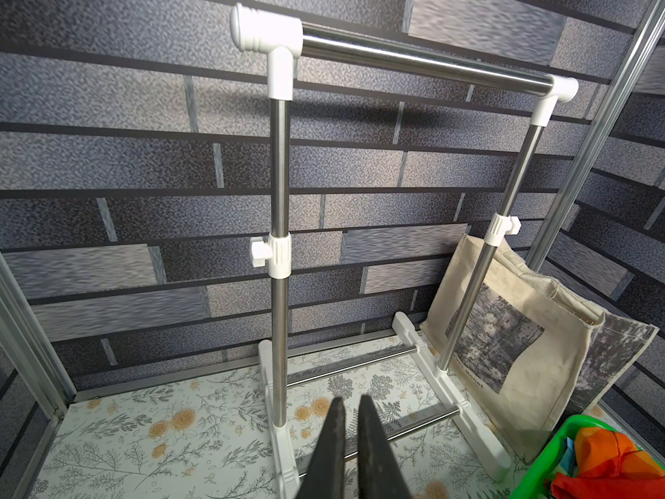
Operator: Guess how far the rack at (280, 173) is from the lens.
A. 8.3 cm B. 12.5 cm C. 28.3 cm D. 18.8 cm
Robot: C.
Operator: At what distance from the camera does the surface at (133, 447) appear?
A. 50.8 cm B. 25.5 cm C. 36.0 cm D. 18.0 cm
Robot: A.
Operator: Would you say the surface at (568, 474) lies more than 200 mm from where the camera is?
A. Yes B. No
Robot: A.
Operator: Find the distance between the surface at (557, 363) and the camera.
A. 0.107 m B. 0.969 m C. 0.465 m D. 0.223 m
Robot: C.
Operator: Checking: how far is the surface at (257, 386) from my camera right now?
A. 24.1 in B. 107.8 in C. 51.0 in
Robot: A.
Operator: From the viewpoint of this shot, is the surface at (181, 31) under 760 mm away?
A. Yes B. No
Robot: A.
